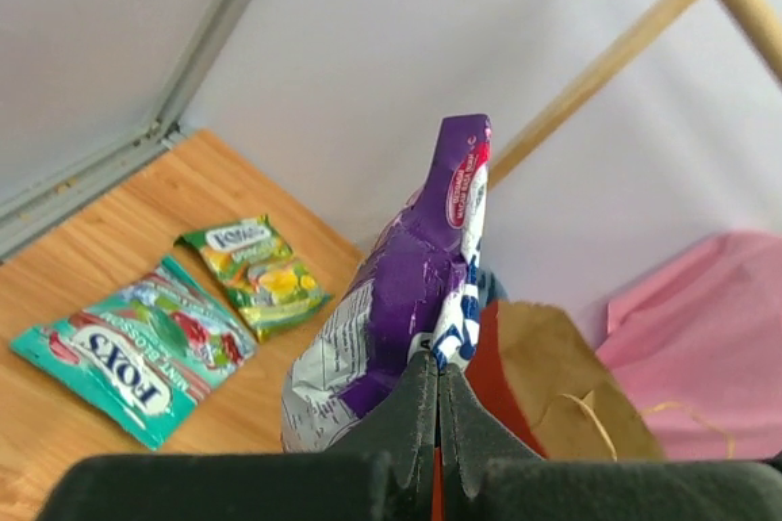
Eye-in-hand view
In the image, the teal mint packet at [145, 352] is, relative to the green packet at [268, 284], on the left.
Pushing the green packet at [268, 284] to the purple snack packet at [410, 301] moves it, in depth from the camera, closer
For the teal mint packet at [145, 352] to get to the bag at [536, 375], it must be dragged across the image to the right.
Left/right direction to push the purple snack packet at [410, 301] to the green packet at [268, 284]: left.
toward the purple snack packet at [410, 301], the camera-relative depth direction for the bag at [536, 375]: closer
